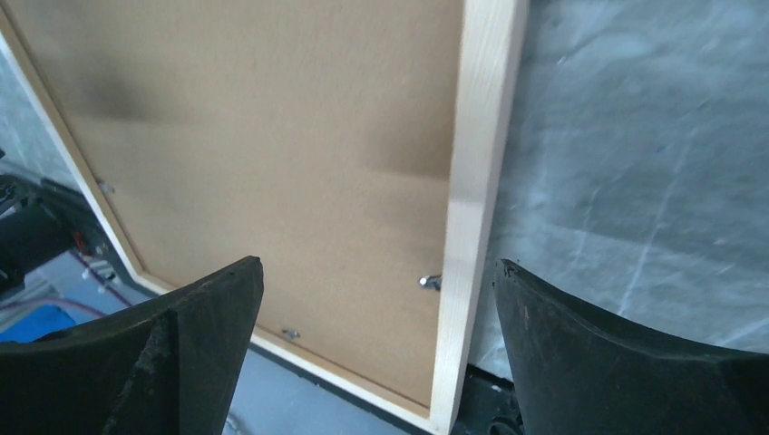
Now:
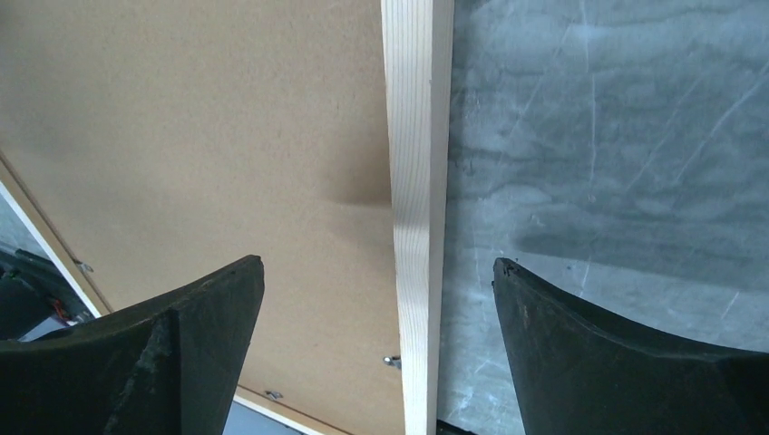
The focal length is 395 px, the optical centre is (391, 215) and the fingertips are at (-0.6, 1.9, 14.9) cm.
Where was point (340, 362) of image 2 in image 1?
[368, 289]
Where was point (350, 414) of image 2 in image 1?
[372, 355]
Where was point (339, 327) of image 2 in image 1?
[372, 243]
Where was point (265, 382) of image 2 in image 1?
[282, 318]
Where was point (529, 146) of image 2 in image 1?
out of view
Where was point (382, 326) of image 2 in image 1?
[421, 238]
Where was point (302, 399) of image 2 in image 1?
[321, 337]
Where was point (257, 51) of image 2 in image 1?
out of view
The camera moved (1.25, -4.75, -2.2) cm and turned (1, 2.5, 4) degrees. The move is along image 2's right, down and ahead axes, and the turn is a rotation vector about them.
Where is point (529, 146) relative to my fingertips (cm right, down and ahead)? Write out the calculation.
Match in image 1: out of view, so can't triangulate
Estimated depth: about 13.2 cm
Right of the camera = (x - centre x) * depth / focal length = (529 - 391) * 13.2 / 395 = 4.6 cm
Down from the camera = (y - centre y) * depth / focal length = (146 - 215) * 13.2 / 395 = -2.3 cm
Offset = (right, down, depth) - fingertips = (4.6, -2.3, 13.2) - (-0.6, 1.9, 14.9) = (5.2, -4.2, -1.7) cm
If I closed now, would that point be between the fingertips? no
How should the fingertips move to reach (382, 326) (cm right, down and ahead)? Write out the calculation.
Match in image 1: (421, 238)
Lens distortion: small
Corrected for the turn = (421, 238) rotated by (-1, -2.5, -4) degrees = (406, 243)
Parallax in y = 243 - 326 = -83 px
Pixels from centre = 243 - 215 = 28 px
Depth = (focal length * move down - pixels from centre * move ahead) / parallax = (395 * (-4.75) - 28 * (-2.2)) / (-83) = (-1876.25 - (-61.6)) / (-83) = -1814.65 / (-83) = 21.9 cm
Right of the camera = (x - centre x) * depth / focal length = (382 - 391) * 21.9 / 395 = -0.5 cm
Down from the camera = (y - centre y) * depth / focal length = (326 - 215) * 21.9 / 395 = 6.2 cm
Offset = (right, down, depth) - fingertips = (-0.5, 6.2, 21.9) - (-0.6, 1.9, 14.9) = (0.1, 4.3, 7.0) cm
If I closed now, would that point be between the fingertips? no
